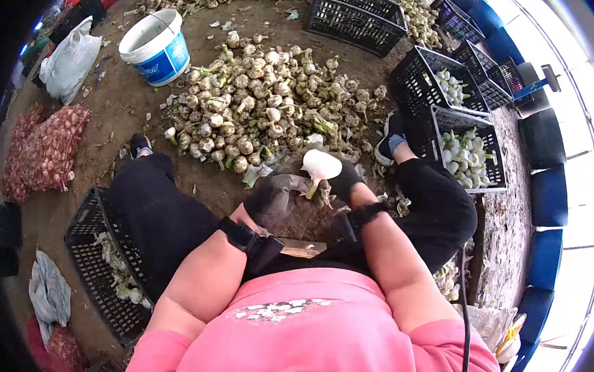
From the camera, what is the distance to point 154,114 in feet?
2.06

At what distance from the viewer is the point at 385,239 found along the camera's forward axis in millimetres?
317

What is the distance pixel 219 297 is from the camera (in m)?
0.25

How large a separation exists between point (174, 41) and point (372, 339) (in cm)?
90.1

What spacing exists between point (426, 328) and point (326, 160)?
26.8cm

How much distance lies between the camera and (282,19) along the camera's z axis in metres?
0.77

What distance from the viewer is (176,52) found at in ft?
1.82

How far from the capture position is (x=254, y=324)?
169 mm

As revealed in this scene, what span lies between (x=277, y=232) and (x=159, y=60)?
0.75 metres

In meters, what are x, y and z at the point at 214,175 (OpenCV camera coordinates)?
(-0.271, -0.035, 0.644)

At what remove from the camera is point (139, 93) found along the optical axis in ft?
2.05

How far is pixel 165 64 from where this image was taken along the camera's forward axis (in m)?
0.56

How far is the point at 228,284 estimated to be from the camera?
0.26 meters

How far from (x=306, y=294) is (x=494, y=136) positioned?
96.4 centimetres

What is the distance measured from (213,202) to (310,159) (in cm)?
44.3

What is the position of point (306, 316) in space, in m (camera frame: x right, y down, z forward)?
(0.009, 0.127, 0.174)

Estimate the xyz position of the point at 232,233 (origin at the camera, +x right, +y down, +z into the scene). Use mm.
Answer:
(-103, 75, 311)
